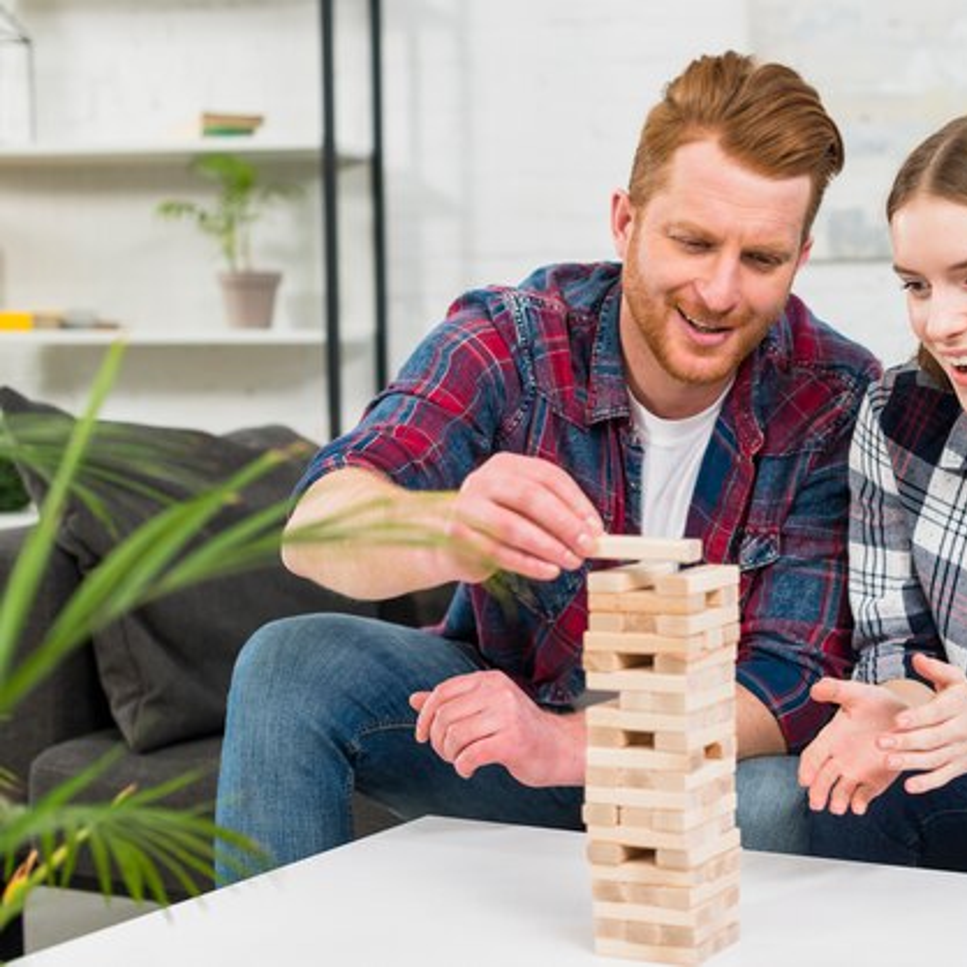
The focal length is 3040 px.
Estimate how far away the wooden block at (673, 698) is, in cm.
180.3
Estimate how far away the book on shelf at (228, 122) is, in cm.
377.6
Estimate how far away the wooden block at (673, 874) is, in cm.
181.0
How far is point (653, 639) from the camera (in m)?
1.812
